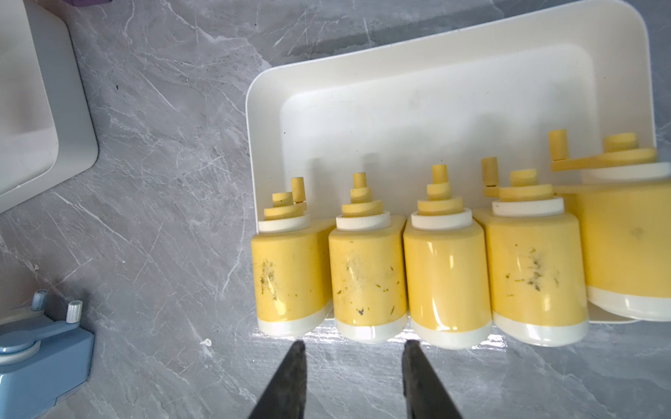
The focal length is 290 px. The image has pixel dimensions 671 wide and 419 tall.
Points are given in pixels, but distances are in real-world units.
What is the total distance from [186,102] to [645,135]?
0.375 m

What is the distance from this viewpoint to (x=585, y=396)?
8.41 inches

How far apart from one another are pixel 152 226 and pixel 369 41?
0.286 m

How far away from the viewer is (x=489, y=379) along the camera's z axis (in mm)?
234

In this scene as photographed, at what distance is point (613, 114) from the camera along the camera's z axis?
182 millimetres

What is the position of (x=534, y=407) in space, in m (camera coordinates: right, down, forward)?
(0.156, 0.144, 0.225)

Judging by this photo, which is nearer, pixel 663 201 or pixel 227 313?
pixel 663 201

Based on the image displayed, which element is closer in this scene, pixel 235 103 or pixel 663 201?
pixel 663 201

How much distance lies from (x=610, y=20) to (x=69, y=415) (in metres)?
0.636

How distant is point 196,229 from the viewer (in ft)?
1.025

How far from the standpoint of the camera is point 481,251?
15.7 cm

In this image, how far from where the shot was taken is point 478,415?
0.784ft

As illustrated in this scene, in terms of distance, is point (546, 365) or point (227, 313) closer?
point (546, 365)

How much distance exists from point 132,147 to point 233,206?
0.140 metres

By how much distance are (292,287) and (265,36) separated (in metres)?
0.221

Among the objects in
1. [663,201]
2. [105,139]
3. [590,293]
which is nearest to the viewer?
[663,201]

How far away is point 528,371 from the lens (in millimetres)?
225

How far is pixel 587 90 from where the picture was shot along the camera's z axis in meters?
0.195

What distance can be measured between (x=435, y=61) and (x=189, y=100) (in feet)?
0.806

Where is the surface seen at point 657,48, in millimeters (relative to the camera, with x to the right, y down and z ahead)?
(227, -105, 182)

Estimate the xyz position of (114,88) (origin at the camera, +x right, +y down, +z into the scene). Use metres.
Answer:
(-0.245, -0.127, 0.335)

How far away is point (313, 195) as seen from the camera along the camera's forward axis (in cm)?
26.7

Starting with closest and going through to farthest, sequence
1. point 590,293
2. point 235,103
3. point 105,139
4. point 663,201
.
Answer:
1. point 663,201
2. point 590,293
3. point 235,103
4. point 105,139
